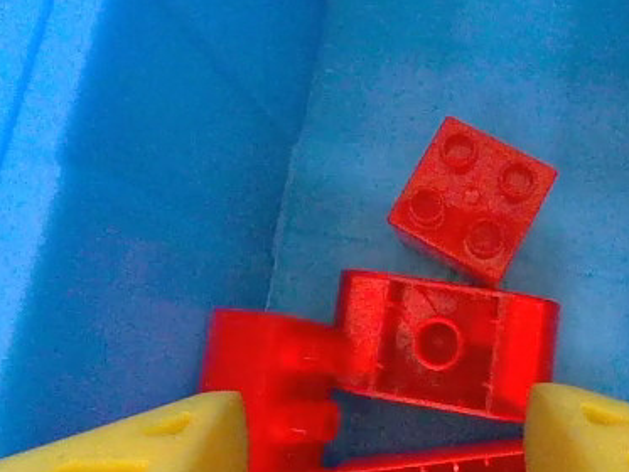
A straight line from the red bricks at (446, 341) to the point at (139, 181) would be 8.5 cm long.
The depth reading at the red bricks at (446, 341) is 16.6 cm.
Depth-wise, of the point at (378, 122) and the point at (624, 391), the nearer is the point at (624, 391).
